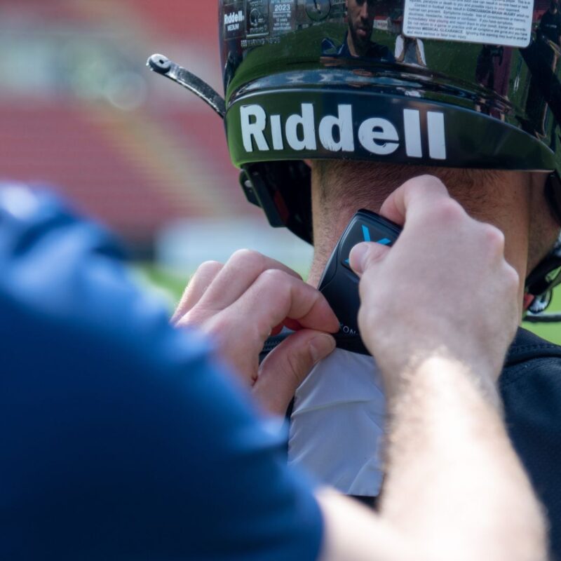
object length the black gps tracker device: 0.076 meters
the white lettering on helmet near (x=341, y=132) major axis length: 0.118 meters
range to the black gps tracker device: 0.780 meters
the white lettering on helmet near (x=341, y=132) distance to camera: 0.810 meters
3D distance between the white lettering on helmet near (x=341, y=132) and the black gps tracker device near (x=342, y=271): 0.085 meters
